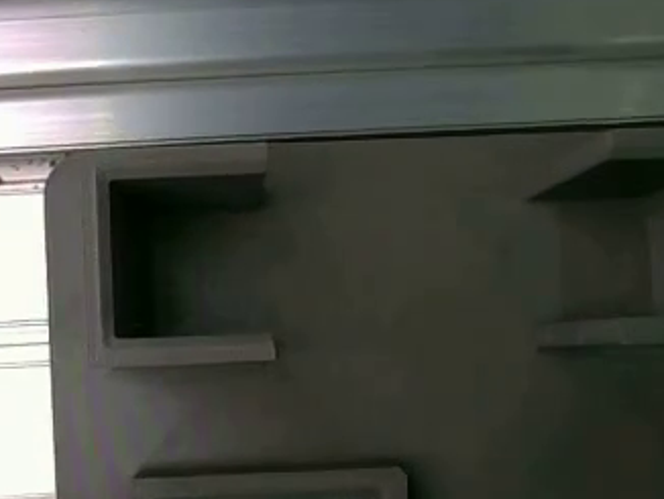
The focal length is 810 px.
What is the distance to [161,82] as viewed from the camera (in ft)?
0.61

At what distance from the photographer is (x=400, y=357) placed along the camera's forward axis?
0.593 ft

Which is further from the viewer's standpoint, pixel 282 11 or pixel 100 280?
pixel 282 11

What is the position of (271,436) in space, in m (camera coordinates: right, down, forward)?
(-0.013, 0.041, 0.175)

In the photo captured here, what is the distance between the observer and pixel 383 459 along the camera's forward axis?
0.18 meters

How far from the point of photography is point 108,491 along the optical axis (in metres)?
0.17

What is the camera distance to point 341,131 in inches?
7.51

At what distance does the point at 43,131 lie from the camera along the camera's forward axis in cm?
18.2

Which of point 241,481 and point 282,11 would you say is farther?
point 282,11

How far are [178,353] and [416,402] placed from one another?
0.210 ft

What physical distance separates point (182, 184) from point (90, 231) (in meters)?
0.02

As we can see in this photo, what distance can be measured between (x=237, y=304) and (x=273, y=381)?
1.9 cm

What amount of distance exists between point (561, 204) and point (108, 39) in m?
0.11

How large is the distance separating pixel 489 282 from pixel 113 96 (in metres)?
0.10

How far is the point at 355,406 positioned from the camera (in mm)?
178

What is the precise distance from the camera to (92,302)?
135 mm

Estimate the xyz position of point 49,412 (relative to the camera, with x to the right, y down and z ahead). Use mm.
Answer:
(-64, 37, 175)

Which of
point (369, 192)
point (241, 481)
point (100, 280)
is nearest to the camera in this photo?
point (100, 280)

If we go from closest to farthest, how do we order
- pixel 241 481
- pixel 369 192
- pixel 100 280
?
pixel 100 280
pixel 241 481
pixel 369 192

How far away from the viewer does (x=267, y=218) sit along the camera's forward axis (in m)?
0.18

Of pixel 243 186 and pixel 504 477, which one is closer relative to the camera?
pixel 243 186

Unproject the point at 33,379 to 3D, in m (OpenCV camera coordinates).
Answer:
(-0.068, 0.029, 0.175)

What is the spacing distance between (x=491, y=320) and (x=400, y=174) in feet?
0.13
